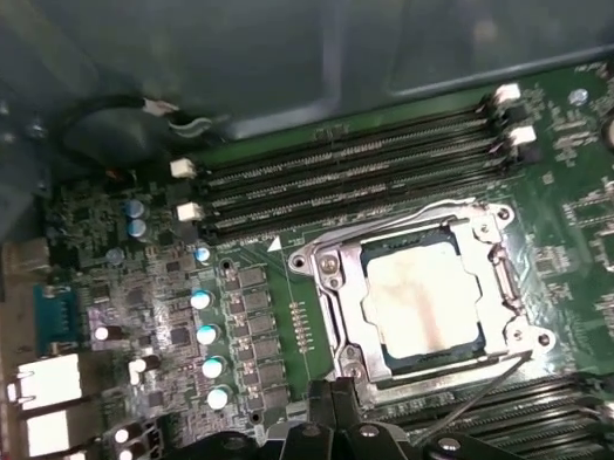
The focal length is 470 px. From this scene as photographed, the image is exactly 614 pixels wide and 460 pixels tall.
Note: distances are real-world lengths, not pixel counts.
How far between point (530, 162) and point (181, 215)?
151mm

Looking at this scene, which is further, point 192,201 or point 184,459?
point 192,201

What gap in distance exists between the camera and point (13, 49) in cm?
13.2

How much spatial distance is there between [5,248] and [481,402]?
20.6cm

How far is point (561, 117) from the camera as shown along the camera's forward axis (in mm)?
218

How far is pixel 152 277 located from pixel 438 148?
0.145 meters

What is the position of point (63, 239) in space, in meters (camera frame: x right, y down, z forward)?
(-0.115, 0.004, 0.217)

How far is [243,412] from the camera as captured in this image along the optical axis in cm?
19.9

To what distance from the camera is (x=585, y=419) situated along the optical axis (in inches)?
7.45

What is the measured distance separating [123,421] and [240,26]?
168 millimetres

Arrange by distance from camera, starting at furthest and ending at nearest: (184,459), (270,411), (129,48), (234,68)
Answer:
(270,411)
(234,68)
(129,48)
(184,459)

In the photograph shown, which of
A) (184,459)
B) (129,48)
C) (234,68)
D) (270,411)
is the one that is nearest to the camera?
(184,459)

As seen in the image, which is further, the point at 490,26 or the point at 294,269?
the point at 294,269

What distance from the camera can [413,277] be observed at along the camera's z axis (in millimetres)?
199

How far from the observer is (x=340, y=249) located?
0.205m

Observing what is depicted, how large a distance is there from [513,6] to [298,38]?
3.17 inches

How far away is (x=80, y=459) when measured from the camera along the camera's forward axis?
0.184 m

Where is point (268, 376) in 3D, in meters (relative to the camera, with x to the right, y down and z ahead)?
(-0.016, 0.061, 0.195)

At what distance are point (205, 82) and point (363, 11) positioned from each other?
6.5cm

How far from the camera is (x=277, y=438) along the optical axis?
0.109 m

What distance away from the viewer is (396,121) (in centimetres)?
22.1

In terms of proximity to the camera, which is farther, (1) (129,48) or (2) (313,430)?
(1) (129,48)

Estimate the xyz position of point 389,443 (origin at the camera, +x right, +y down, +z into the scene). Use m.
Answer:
(0.019, 0.048, 0.105)
